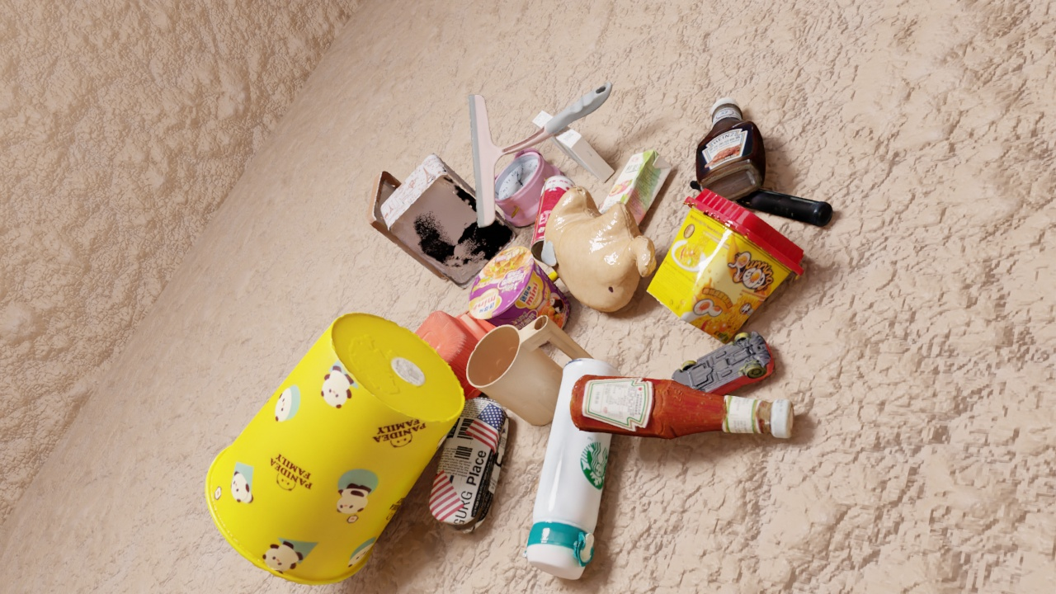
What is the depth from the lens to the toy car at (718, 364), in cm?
75.1
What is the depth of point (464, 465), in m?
0.862
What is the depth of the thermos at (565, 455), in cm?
78.6
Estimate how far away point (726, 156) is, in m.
0.895
